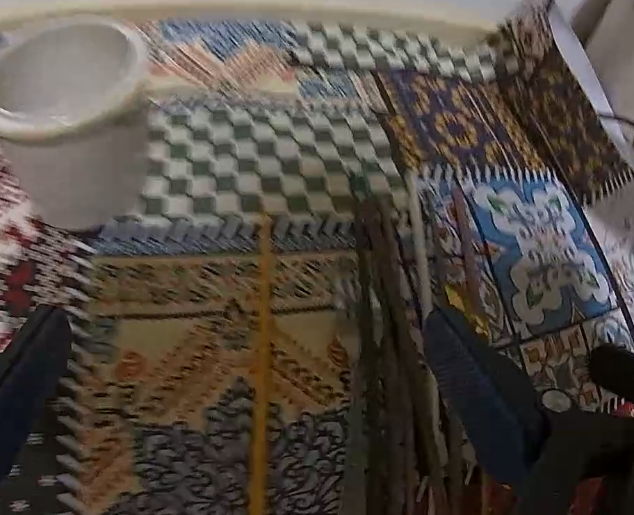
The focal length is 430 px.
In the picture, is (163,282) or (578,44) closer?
(163,282)

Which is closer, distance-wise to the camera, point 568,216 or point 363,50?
point 568,216

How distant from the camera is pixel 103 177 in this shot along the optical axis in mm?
192

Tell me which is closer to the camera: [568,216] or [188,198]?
[188,198]

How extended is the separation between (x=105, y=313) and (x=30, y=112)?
4.65 inches

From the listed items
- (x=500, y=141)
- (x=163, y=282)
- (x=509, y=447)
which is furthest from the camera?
(x=500, y=141)

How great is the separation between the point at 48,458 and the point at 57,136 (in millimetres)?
152

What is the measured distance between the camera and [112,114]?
0.161m

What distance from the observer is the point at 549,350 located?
0.257m

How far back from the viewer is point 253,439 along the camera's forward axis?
19.3 cm

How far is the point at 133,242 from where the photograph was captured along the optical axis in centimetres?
22.5

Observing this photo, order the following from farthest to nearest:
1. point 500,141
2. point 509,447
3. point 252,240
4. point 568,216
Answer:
1. point 500,141
2. point 568,216
3. point 252,240
4. point 509,447

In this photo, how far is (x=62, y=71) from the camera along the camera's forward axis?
186 mm

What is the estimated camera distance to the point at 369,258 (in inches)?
10.18

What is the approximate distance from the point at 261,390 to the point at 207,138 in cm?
16.9

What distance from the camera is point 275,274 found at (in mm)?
239

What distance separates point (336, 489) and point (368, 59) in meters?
0.338

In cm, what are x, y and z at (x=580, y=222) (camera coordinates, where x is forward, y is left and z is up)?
(32.8, -23.6, 2.0)

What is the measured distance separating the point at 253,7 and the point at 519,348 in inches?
13.10

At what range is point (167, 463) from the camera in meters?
0.176

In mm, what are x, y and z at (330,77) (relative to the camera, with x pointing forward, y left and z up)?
(340, -15, 151)

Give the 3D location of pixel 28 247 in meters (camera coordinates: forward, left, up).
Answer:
(0.205, 0.163, 0.001)

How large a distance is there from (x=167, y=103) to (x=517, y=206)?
28.0cm
